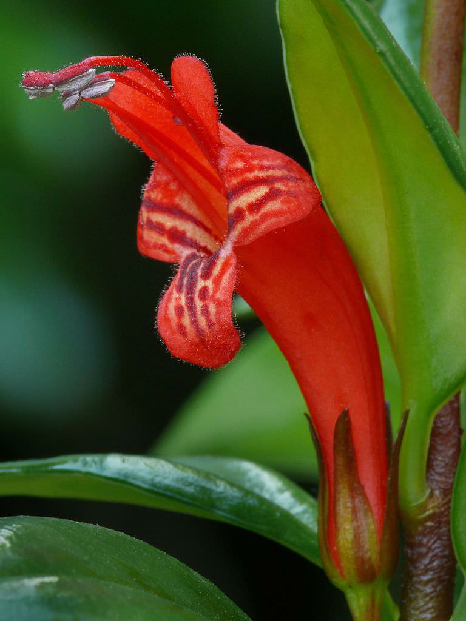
Measure the curved flower tube located at [245, 253] for me, longest side. [cm] Round it.
=> Around 6 cm, longest side.
If I'm looking through this camera, how far away is the curved flower tube located at [245, 253] in cm? Round it.
=> It's roughly 13 cm from the lens.
